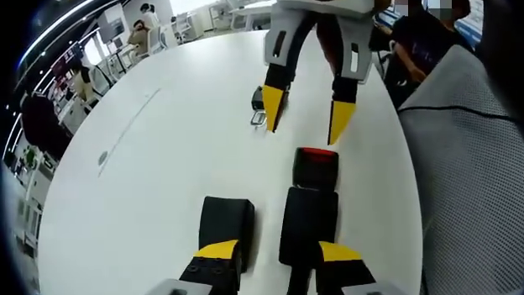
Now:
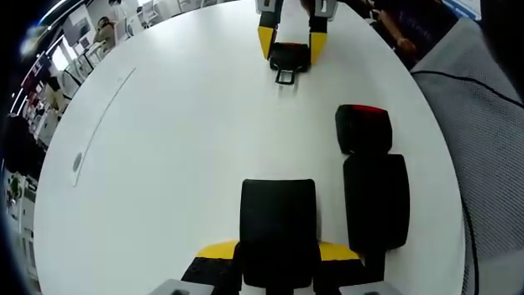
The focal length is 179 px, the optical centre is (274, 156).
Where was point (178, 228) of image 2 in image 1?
[167, 215]
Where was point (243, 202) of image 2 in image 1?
[204, 204]
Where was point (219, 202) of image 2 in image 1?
[197, 204]
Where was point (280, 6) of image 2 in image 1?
moved
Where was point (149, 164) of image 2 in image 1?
[158, 168]
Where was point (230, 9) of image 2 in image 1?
[251, 41]
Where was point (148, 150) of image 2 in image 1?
[160, 157]
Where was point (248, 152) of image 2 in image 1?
[225, 173]
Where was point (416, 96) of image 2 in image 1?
[397, 138]
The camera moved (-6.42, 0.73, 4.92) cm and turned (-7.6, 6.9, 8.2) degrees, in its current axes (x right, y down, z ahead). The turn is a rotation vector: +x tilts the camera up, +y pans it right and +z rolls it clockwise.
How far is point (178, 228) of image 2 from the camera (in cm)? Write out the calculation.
Same point in image 1: (167, 215)
Lens distortion: too large to triangulate
Depth by eye ≈ 13.6 cm
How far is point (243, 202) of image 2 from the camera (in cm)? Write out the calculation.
Same point in image 1: (204, 204)
Lens distortion: too large to triangulate
Depth by eye ≈ 11.2 cm
